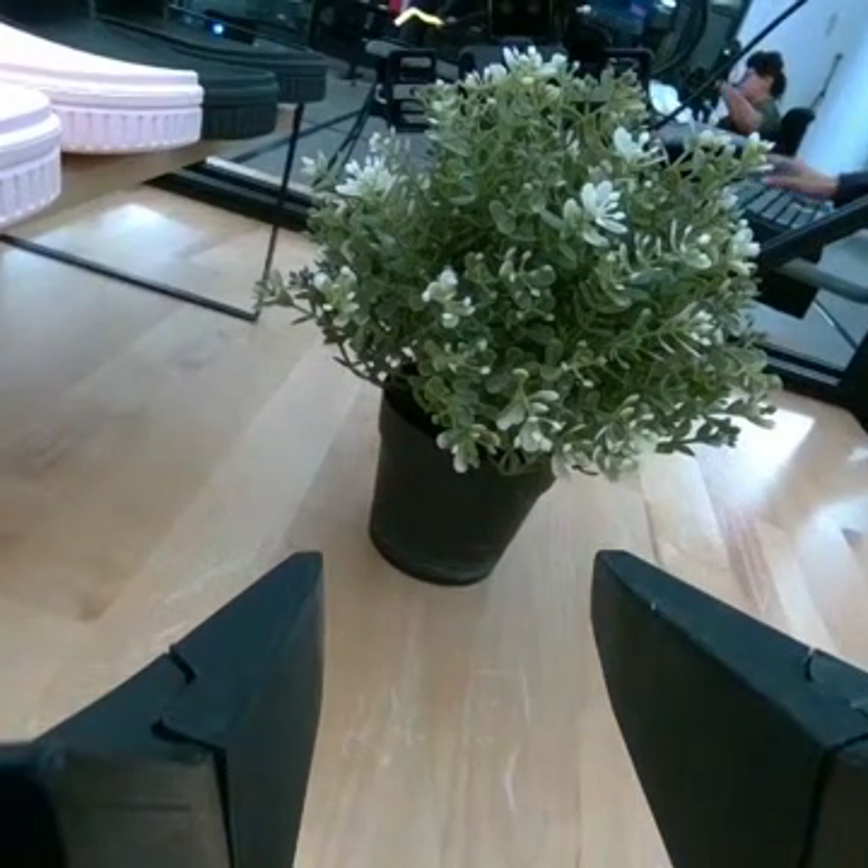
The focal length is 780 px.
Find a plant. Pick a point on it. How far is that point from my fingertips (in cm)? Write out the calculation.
Where the fingertips would meet: pixel (459, 578), depth ≈ 11.0 cm
Plant: pixel (529, 285), depth ≈ 28.1 cm
Forward = object depth - fingertip depth = 28.1 - 11.0 = 17.1 cm
Right of the fingertips ≈ 4.1 cm
Down from the fingertips ≈ -7.5 cm
Distance = √(forward² + right² + down²) = √(17.1² + 4.1² + (-7.5)²) = 19.1 cm
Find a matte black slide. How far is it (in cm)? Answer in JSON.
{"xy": [297, 68], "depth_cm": 44.7}
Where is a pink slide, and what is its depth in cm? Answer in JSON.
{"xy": [126, 107], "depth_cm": 26.6}
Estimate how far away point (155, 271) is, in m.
0.605
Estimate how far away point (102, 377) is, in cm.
46.0
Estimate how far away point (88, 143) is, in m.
0.260
